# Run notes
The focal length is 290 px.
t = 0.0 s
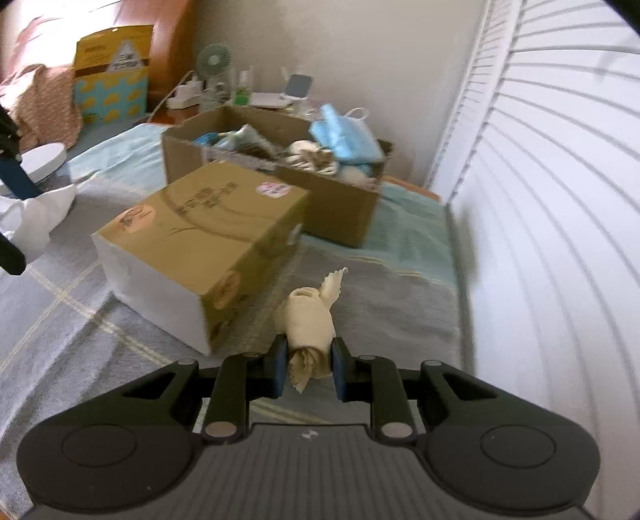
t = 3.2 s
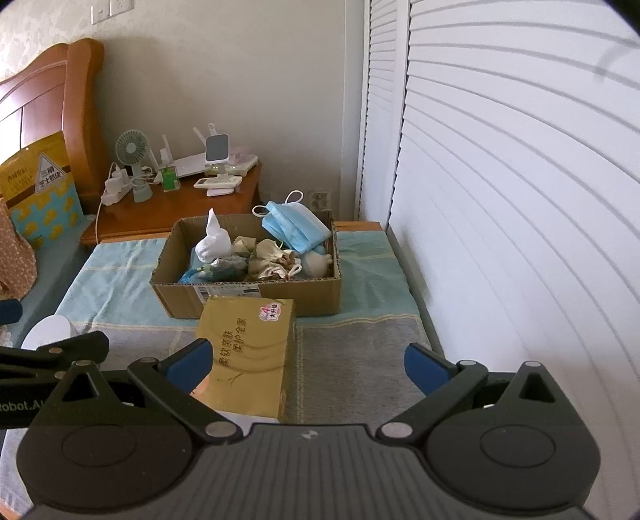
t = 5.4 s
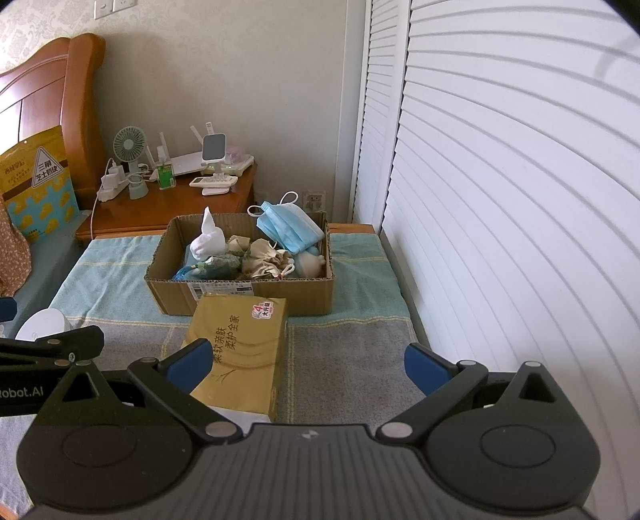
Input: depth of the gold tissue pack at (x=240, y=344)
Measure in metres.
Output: From where the picture was taken, the gold tissue pack at (x=240, y=344) is about 0.263 meters away.
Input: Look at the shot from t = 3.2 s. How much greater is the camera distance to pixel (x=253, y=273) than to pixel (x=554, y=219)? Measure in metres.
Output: The range offset of pixel (x=253, y=273) beyond pixel (x=554, y=219) is 0.227 meters.
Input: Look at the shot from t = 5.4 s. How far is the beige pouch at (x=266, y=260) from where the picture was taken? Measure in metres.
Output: Along the camera's viewing axis, the beige pouch at (x=266, y=260) is 0.341 meters out.
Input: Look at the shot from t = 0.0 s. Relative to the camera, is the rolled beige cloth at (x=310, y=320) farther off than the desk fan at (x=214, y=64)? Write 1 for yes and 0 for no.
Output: 0
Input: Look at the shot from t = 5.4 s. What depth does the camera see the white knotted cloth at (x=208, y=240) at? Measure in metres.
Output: From the lens, the white knotted cloth at (x=208, y=240) is about 0.332 meters away.
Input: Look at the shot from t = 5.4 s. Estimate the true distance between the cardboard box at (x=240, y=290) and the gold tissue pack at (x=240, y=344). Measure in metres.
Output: Between the cardboard box at (x=240, y=290) and the gold tissue pack at (x=240, y=344), the distance is 0.081 meters.
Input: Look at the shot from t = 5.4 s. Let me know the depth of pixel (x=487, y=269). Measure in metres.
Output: By my estimate, pixel (x=487, y=269) is 0.230 meters from the camera.
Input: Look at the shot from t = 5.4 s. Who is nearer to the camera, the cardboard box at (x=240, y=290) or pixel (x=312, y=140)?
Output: Checking the cardboard box at (x=240, y=290) against pixel (x=312, y=140), the one with less depth is the cardboard box at (x=240, y=290).
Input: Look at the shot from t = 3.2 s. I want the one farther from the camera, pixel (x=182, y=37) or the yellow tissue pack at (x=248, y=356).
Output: Between pixel (x=182, y=37) and the yellow tissue pack at (x=248, y=356), the one lying at greater depth is pixel (x=182, y=37).
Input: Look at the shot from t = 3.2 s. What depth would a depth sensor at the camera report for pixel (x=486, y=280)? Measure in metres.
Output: The distance from the camera to pixel (x=486, y=280) is 0.239 meters.
